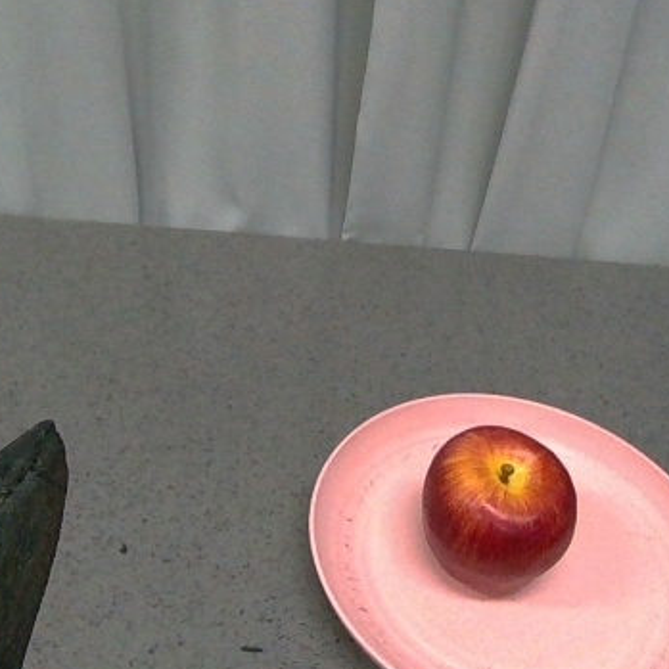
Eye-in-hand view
To centre the apple in the shot, which way should the camera pan, right or left?
A: right
B: left
Answer: A
If the apple slid straight away from the gripper, which way would it move across this image, right or left?
A: right
B: left
Answer: A
If this photo were rotated a quarter turn anticlockwise, which part would the plate at pixel column 600, row 652 end up in, bottom or top?
A: bottom
B: top
Answer: B
Which way should the plate at pixel column 600, row 652 slide to reach the farther side edge of the photo, right or left?
A: left
B: right
Answer: A
